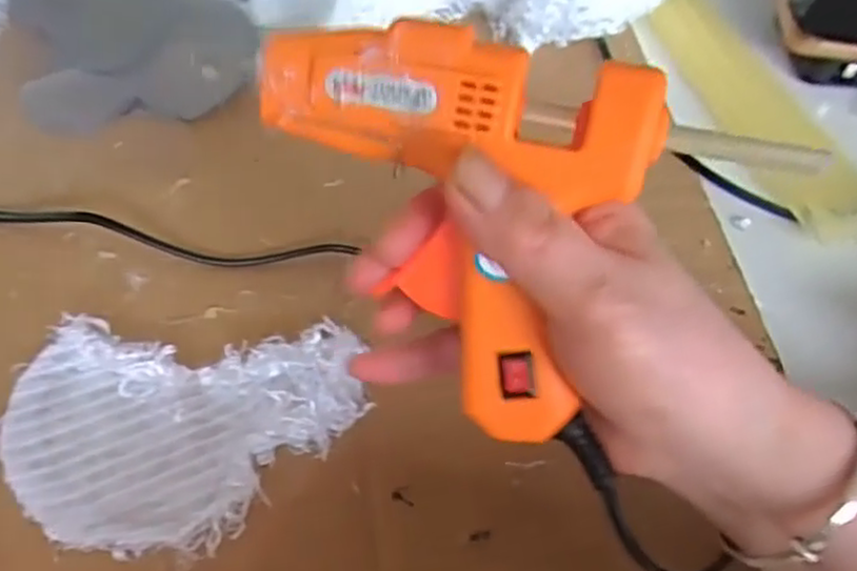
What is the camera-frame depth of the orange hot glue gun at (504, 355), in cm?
22.7
